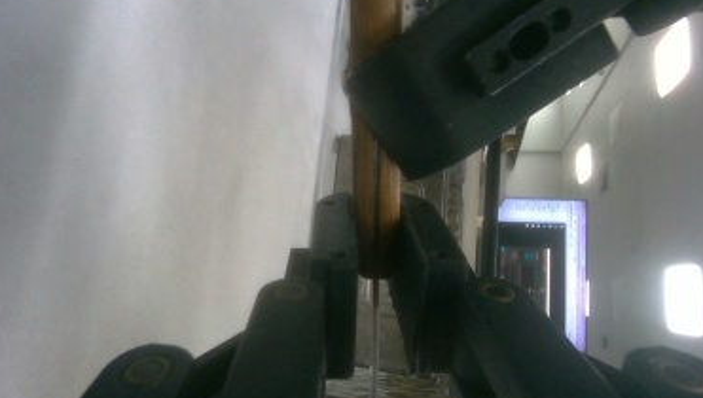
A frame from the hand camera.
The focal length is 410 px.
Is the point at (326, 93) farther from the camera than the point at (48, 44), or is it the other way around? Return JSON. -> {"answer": "point at (326, 93)"}
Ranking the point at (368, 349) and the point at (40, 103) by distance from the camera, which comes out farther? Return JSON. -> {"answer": "point at (368, 349)"}
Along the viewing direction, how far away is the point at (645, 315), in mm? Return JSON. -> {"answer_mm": 2609}
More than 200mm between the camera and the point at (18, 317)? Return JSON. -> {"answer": false}
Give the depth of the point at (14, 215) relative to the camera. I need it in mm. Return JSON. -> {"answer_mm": 86}
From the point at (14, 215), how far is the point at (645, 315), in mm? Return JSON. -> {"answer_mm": 3235}
